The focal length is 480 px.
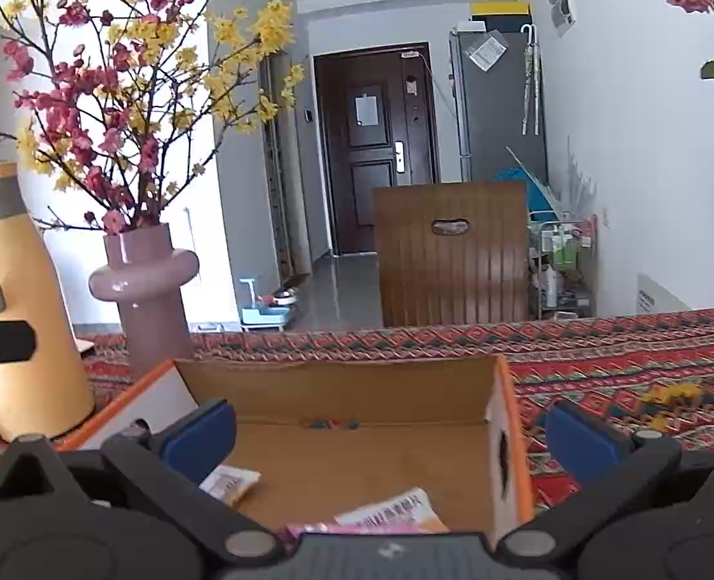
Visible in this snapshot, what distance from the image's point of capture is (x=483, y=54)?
269.1 centimetres

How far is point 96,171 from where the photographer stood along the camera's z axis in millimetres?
433

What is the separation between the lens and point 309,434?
436mm

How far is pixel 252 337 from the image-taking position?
0.716 metres

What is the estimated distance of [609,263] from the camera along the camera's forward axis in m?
1.688

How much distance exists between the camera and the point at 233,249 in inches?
116.05

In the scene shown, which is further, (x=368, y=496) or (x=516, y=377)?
(x=516, y=377)

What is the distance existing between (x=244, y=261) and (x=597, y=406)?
2864mm

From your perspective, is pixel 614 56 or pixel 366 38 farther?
pixel 366 38

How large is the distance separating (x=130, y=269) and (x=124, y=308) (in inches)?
2.15

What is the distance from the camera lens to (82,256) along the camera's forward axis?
122.87 inches

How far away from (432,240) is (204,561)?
1165mm

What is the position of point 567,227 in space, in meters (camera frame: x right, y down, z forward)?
(0.892, -0.267, 1.879)

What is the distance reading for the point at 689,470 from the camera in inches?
2.68

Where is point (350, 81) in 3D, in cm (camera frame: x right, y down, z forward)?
(-8.6, -208.8, 447.5)

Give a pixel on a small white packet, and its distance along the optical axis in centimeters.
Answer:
[229, 486], 33.9 centimeters

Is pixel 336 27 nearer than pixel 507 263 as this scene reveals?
No

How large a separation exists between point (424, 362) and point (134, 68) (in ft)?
1.472
